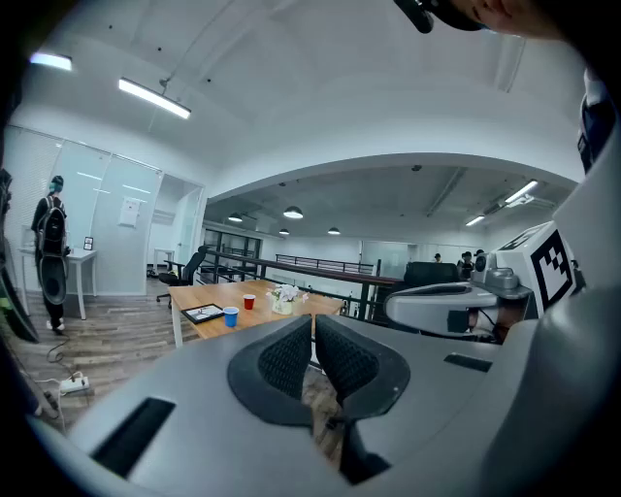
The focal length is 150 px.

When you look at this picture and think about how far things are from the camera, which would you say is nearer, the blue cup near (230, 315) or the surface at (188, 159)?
blue cup near (230, 315)
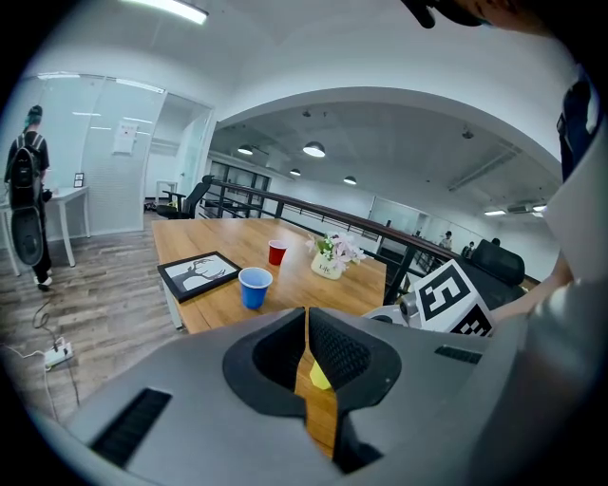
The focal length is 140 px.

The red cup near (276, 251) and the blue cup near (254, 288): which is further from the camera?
red cup
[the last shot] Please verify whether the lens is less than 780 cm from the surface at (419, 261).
Yes.
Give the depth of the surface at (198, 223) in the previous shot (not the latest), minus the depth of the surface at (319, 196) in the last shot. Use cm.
-309.0
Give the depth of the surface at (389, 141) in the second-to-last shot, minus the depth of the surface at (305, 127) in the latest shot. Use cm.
-232.7
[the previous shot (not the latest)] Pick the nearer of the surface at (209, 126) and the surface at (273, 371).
surface at (273, 371)
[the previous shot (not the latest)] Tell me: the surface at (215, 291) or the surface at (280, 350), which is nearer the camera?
surface at (280, 350)
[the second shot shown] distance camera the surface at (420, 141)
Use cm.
240.9
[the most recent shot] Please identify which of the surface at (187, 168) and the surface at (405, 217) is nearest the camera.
surface at (187, 168)
